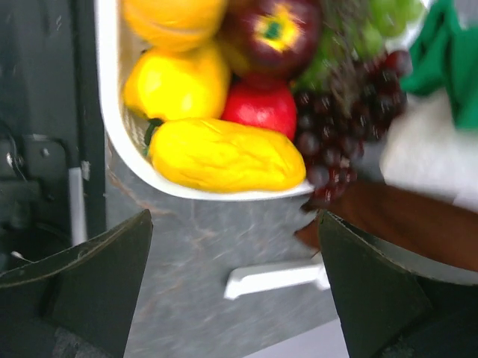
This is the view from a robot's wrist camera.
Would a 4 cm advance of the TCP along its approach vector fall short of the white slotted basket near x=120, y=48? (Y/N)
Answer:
Y
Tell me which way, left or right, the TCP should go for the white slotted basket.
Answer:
Left
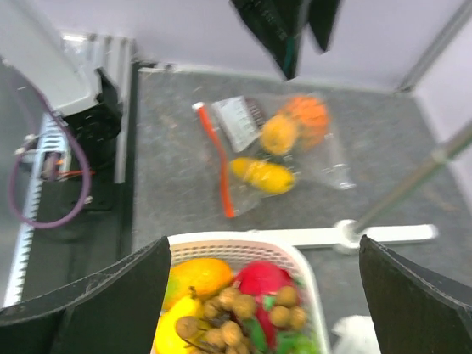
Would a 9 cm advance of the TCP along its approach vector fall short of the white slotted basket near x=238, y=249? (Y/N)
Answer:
Y
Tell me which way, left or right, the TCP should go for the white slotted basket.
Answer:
Left
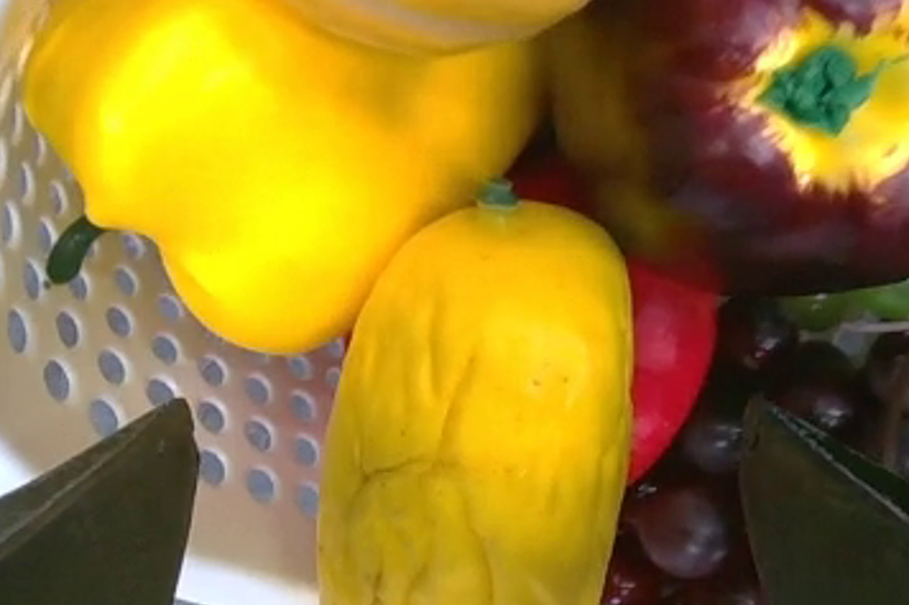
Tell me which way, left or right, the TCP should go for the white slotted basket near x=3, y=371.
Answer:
Left
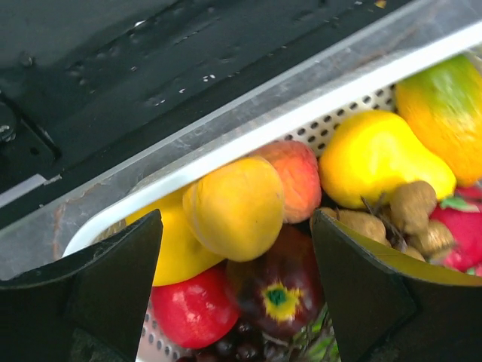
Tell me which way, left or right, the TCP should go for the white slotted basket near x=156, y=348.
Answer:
Left
